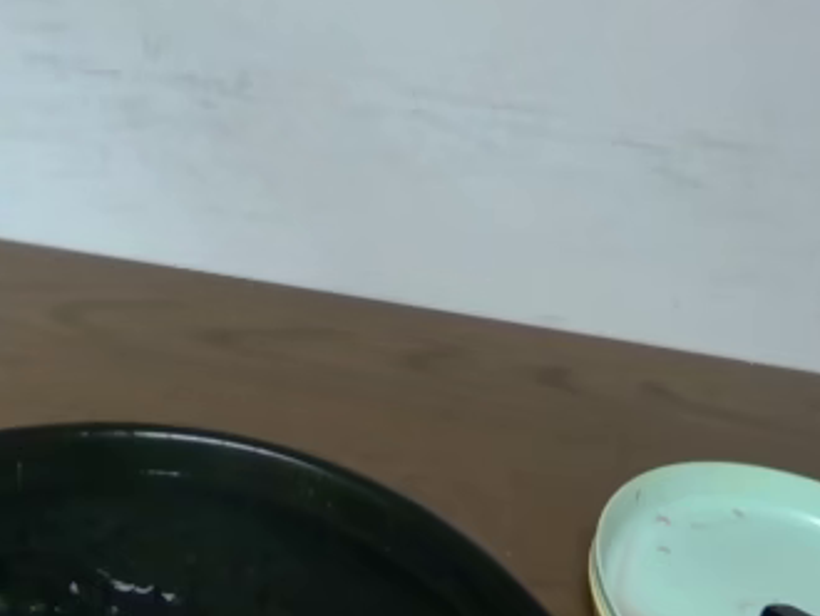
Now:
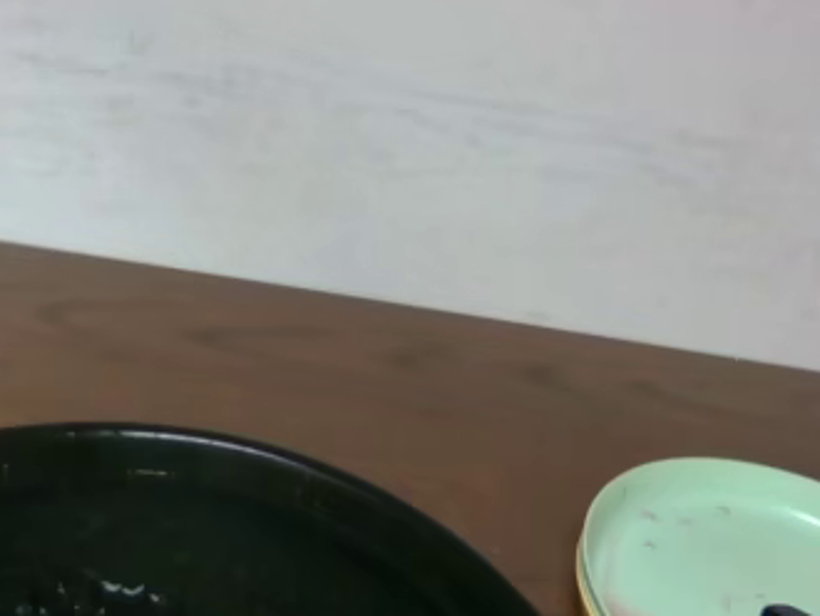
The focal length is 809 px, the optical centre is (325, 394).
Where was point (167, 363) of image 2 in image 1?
[180, 364]
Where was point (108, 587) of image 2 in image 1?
[120, 586]
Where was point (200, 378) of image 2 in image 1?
[212, 379]
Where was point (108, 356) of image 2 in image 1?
[120, 356]
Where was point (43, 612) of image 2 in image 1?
[57, 610]
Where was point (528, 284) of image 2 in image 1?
[540, 286]
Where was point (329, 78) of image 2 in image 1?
[342, 79]
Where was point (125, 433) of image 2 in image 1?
[138, 433]
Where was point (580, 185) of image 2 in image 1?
[593, 187]
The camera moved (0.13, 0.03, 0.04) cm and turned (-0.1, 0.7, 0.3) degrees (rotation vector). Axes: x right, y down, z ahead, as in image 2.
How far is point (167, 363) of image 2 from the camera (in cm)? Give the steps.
Match in image 1: (180, 364)
Lens distortion: small
Without the rotation = (180, 364) rotated by (0.1, -0.7, -0.3) degrees = (170, 363)
Shift in x = 170 - 167 = 3 px, too small to triangulate
Depth ≈ 49.6 cm
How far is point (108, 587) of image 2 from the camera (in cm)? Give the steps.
Match in image 1: (120, 586)
Lens distortion: small
Without the rotation = (120, 586) rotated by (0.1, -0.7, -0.3) degrees = (111, 586)
Shift in x = 111 - 108 = 3 px, too small to triangulate
Depth ≈ 32.3 cm
